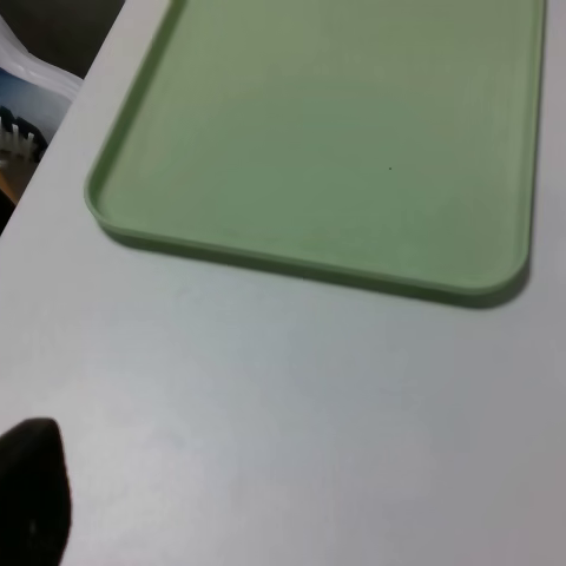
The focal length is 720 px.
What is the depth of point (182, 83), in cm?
47.6
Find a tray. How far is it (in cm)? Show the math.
Location: (335, 140)
Opposite edges: (116, 124), (534, 150)
Size in the image = sqrt((534 - 116)**2 + (150 - 124)**2) = 419 px
Real size ~ 26.0 cm
Distance from the camera = focal length * real size / size in the image = 720 * 26.0 / 419 = 44.7 cm
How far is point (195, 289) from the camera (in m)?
0.395
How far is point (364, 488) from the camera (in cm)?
34.0
